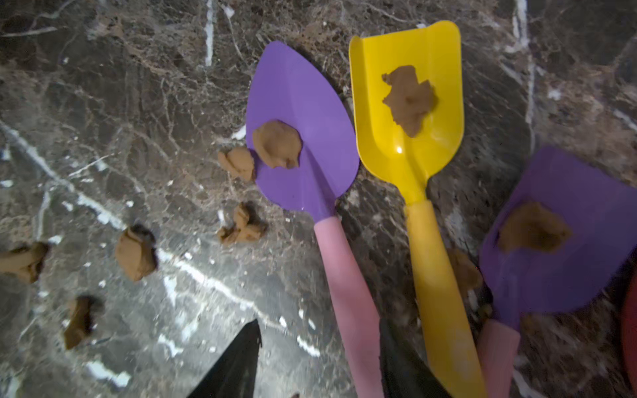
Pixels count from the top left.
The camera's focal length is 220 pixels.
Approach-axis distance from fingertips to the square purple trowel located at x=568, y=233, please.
4.7 cm

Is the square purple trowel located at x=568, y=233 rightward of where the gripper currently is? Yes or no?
yes

